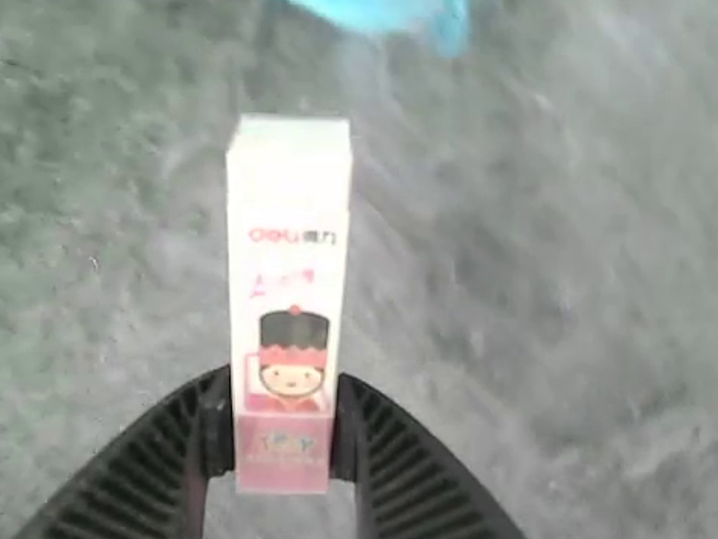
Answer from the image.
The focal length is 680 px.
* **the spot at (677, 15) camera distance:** 238 millimetres
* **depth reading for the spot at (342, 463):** 118 millimetres
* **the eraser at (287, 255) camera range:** 105 millimetres
